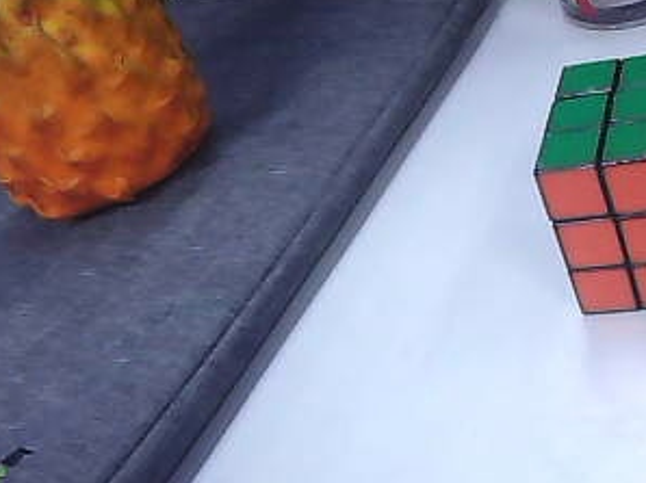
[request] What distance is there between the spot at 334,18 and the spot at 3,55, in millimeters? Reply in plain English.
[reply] approx 177 mm
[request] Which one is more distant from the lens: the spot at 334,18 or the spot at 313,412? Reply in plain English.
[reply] The spot at 334,18 is deeper.
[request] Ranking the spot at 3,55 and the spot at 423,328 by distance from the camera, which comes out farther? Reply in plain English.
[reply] Probably the spot at 3,55.
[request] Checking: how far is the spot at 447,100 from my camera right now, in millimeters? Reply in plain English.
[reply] Approximately 444 mm.
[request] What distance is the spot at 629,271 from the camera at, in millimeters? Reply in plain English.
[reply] Around 284 mm.
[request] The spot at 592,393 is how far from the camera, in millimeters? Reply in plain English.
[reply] Its depth is about 274 mm.
